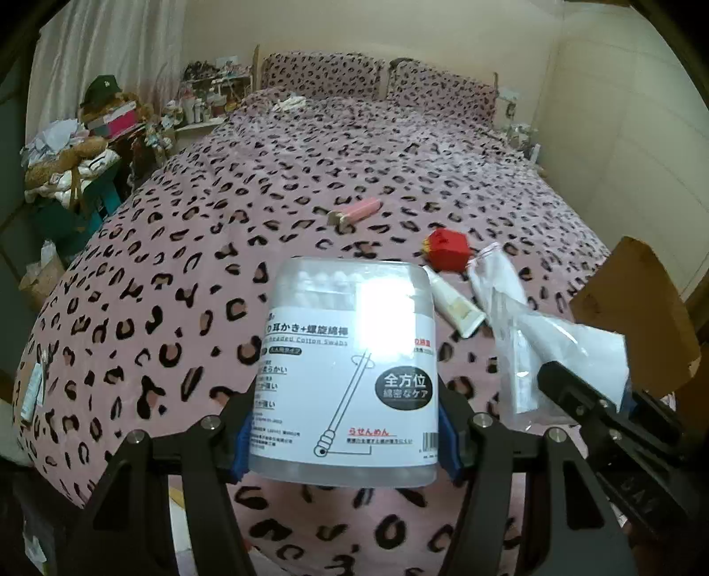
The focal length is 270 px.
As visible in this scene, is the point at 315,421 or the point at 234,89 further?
the point at 234,89

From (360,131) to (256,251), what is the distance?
0.701 m

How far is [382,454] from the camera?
66 mm

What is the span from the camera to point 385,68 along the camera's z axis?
128.9cm

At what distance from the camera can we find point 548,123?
132.8cm

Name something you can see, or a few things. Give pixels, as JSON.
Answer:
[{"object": "clear cotton swab box", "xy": [348, 368]}]

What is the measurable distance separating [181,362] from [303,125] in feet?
3.164

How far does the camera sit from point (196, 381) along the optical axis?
0.816 feet

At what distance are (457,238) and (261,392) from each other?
0.370 m

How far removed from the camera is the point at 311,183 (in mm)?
527

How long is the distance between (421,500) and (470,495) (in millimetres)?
213

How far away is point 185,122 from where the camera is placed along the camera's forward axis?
1267mm

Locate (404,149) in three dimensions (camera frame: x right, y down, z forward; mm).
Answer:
(153, -423, 743)

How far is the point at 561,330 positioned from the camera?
0.404 feet

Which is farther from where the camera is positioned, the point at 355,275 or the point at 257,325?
the point at 257,325

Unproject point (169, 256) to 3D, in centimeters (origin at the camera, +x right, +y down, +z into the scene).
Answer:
(-28.9, -5.1, 35.1)

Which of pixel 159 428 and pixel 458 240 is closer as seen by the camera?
pixel 159 428

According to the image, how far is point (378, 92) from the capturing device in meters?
1.402
